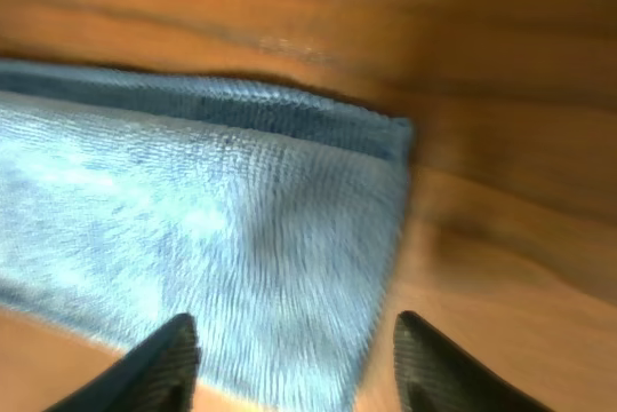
Operator: From fingertips to the cloth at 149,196, what's the distance?
Robot: 70mm away.
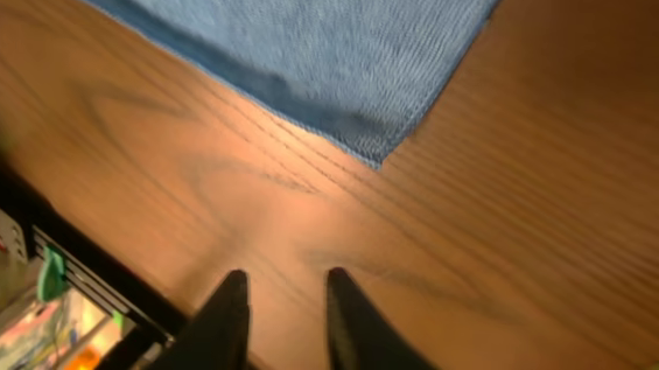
Operator: From fingertips to the cloth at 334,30, what's the distance?
Robot: 111mm away.
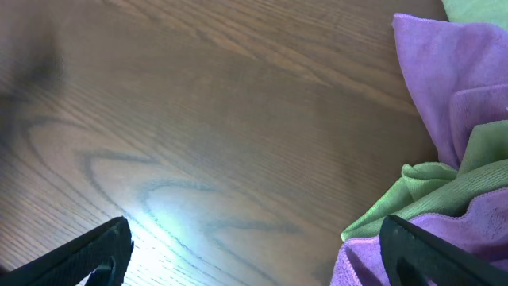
Operator: From fingertips to the cloth at 475,231, what's the distance?
Robot: 235mm away.
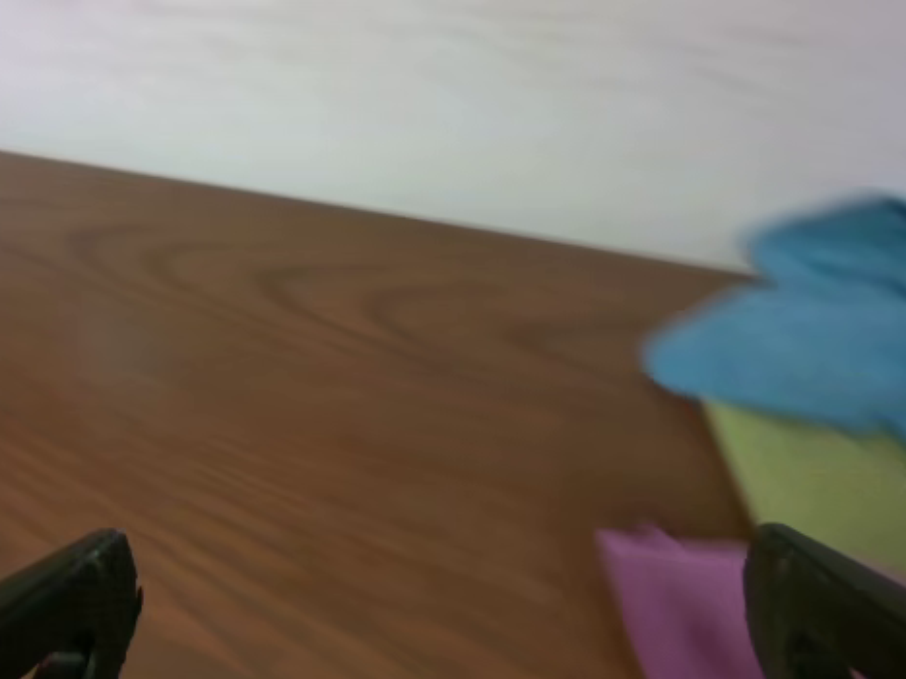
Operator: From fingertips to the cloth at 891,338, what's the distance?
Robot: 344mm away.
